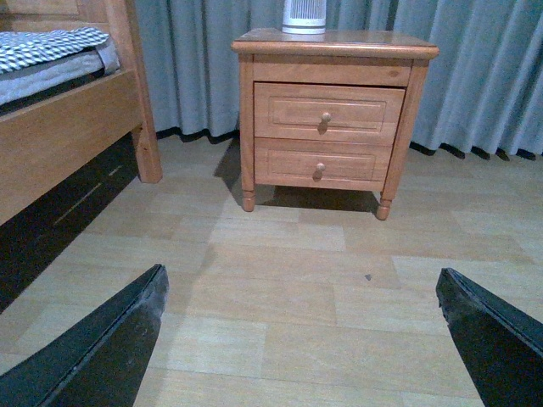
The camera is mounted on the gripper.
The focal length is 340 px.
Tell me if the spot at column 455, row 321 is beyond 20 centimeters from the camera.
no
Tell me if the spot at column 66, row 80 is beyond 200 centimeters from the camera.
no
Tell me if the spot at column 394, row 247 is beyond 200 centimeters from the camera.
no
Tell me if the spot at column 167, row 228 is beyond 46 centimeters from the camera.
yes
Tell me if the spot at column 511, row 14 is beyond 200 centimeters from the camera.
no
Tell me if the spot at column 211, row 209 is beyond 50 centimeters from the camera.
yes
